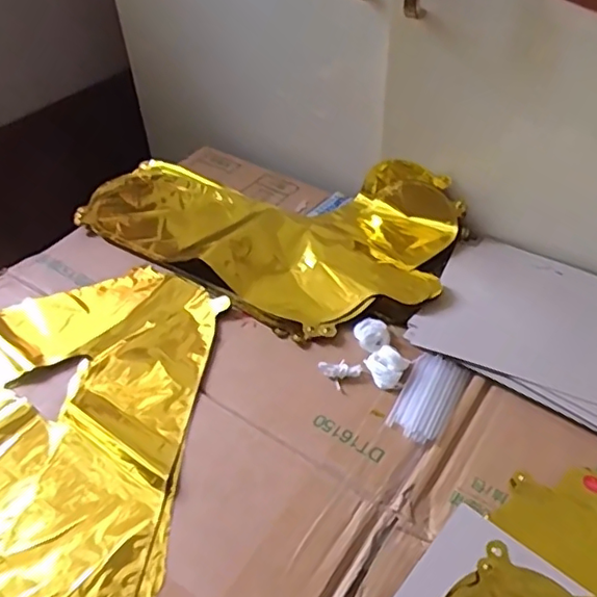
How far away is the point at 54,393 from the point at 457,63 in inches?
19.42

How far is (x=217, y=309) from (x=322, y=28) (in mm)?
861

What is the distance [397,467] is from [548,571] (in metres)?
0.125

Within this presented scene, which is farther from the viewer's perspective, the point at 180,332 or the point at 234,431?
the point at 180,332

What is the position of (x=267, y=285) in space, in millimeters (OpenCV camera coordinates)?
(-31, -13, 607)

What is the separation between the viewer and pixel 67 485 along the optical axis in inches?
18.44

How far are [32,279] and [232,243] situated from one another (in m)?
0.218

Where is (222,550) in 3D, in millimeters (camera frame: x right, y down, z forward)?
(-54, 179, 431)

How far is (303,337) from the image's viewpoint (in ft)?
1.879

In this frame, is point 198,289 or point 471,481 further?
point 198,289

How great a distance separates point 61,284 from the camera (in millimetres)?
654

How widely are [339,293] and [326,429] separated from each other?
0.484ft

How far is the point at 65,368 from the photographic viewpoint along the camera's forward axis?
1.823 ft

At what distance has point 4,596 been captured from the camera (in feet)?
1.365

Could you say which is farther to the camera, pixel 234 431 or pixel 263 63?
pixel 263 63

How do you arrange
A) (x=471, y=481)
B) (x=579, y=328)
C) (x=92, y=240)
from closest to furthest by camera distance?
1. (x=471, y=481)
2. (x=579, y=328)
3. (x=92, y=240)

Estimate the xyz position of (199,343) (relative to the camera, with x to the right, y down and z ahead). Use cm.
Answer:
(-9.2, 4.2, 56.3)

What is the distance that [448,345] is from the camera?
55.3cm

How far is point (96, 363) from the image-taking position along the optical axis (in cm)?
55.7

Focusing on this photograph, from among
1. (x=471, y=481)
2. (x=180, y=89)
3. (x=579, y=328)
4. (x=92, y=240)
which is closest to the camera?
(x=471, y=481)

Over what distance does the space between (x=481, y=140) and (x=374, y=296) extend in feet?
0.696

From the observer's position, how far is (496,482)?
0.463 meters

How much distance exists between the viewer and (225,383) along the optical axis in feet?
1.771
